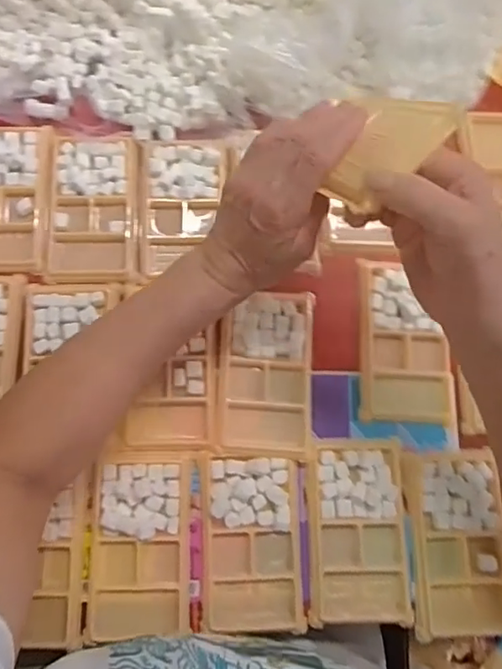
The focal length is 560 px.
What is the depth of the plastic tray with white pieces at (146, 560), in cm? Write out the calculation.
Edge pixels: (142, 451), (137, 637)
True span: about 14.4 cm
Span in the image = sqrt((142 - 137)^2 + (637 - 451)^2) = 186 px
Distance from the camera = focal length * true span / span in the image = 560 * 14.4 / 186 = 43.4 cm
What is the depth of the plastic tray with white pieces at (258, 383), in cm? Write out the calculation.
Edge pixels: (265, 292), (262, 452)
True span: about 13.4 cm
Span in the image = sqrt((265 - 262)^2 + (452 - 292)^2) = 160 px
Distance from the camera = focal length * true span / span in the image = 560 * 13.4 / 160 = 46.9 cm
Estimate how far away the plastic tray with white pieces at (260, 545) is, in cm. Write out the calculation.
Edge pixels: (253, 456), (254, 633)
True span: about 13.9 cm
Span in the image = sqrt((254 - 253)^2 + (633 - 456)^2) = 177 px
Distance from the camera = focal length * true span / span in the image = 560 * 13.9 / 177 = 44.0 cm
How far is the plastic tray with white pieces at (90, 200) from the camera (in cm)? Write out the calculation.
Edge pixels: (88, 137), (88, 282)
True span: about 13.0 cm
Span in the image = 282 - 137 = 145 px
Distance from the camera = focal length * true span / span in the image = 560 * 13.0 / 145 = 50.2 cm
